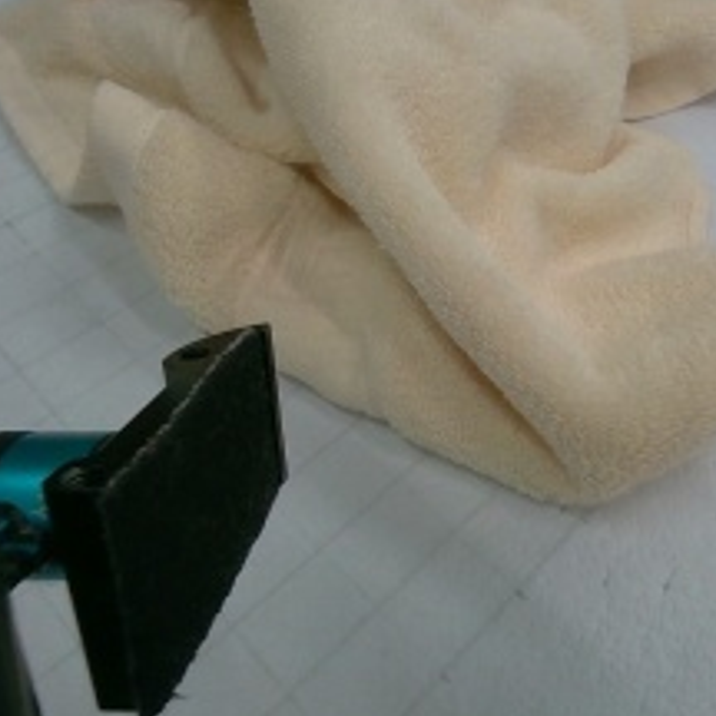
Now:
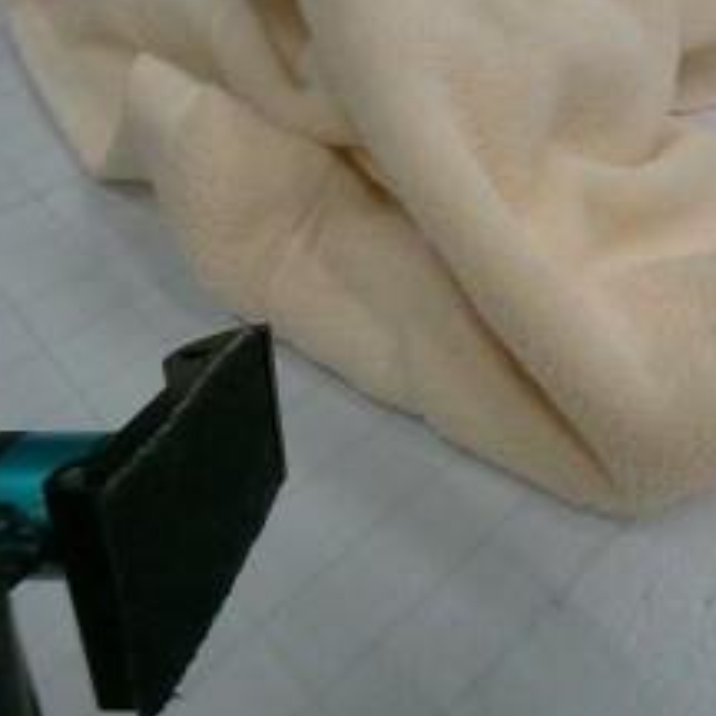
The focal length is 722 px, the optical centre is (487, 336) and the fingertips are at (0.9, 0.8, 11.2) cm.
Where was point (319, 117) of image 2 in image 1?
[279, 137]
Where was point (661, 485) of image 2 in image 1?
[613, 476]
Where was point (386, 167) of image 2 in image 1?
[341, 182]
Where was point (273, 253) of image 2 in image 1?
[239, 270]
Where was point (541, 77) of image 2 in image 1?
[489, 91]
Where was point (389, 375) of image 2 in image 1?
[354, 381]
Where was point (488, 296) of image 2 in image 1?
[442, 301]
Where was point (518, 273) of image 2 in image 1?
[469, 278]
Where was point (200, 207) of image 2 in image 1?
[166, 227]
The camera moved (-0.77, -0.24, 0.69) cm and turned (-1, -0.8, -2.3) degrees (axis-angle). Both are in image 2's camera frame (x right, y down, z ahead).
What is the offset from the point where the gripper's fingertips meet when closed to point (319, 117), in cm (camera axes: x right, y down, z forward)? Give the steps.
Same point in image 1: (279, 137)
Lens distortion: small
With the camera's turn undone = (279, 137) rotated by (1, 0.8, 2.3) degrees = (297, 116)
Shift in x = 297 - 319 = -22 px
Pixels from centre = 297 - 487 = -190 px
Depth = (focal length · move right - pixels from centre · move ahead) / shift = (722 · (-0.77) - (-190) · 0.69) / (-22) = (-555.94 - (-131.1)) / (-22) = -424.84 / (-22) = 19.3 cm
Right of the camera = (x - centre x) · depth / focal length = (319 - 487) · 19.3 / 722 = -4.5 cm
Down from the camera = (y - centre y) · depth / focal length = (117 - 336) · 19.3 / 722 = -5.9 cm
Offset = (right, down, depth) - fingertips = (-4.5, -5.9, 19.3) - (0.9, 0.8, 11.2) = (-5.4, -6.7, 8.1) cm
Would the fingertips close on that exact spot? no
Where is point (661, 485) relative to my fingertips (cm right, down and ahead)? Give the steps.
Same point in image 1: (613, 476)
Lens distortion: small
With the camera's turn undone = (613, 476) rotated by (1, 0.8, 2.3) degrees = (618, 468)
Shift in x = 618 - 661 = -43 px
Pixels from centre = 618 - 487 = 131 px
Depth = (focal length · move right - pixels from centre · move ahead) / shift = (722 · (-0.77) - 131 · 0.69) / (-43) = (-555.94 - 90.39) / (-43) = -646.33 / (-43) = 15.0 cm
Right of the camera = (x - centre x) · depth / focal length = (661 - 487) · 15.0 / 722 = 3.6 cm
Down from the camera = (y - centre y) · depth / focal length = (485 - 336) · 15.0 / 722 = 3.1 cm
Offset = (right, down, depth) - fingertips = (3.6, 3.1, 15.0) - (0.9, 0.8, 11.2) = (2.7, 2.3, 3.8) cm
Would the fingertips close on that exact spot? no
